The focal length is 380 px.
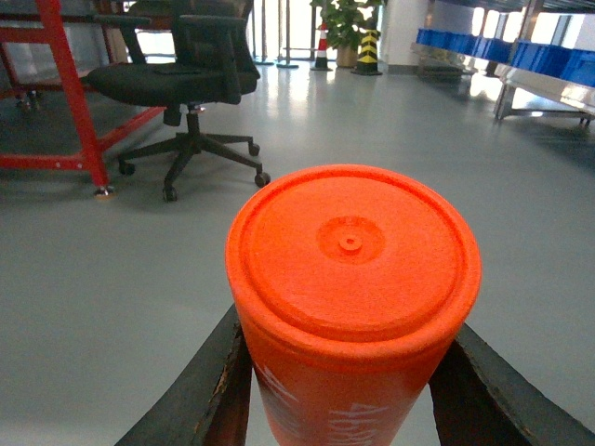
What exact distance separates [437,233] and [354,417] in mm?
39

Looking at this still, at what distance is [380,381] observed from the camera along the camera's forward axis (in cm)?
6.4

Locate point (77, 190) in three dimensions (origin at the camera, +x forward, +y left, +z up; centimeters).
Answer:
(147.3, 89.6, 15.4)

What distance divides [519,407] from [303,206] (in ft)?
0.166

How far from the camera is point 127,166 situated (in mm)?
1600

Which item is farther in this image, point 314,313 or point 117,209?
point 117,209

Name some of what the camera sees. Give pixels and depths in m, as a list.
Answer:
- orange cylinder (353, 280): 0.064 m

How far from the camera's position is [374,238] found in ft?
0.225

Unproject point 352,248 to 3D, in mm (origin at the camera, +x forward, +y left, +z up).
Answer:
(67, -9, -3)

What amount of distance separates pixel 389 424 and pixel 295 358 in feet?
0.105

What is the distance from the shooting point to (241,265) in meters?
0.066

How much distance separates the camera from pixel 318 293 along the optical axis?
0.205 feet

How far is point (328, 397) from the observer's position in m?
0.067

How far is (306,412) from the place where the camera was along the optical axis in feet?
0.240

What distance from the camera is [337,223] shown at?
0.230 feet

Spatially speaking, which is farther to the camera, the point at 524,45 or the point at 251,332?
the point at 524,45

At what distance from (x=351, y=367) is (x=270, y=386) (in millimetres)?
23

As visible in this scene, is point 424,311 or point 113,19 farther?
point 113,19
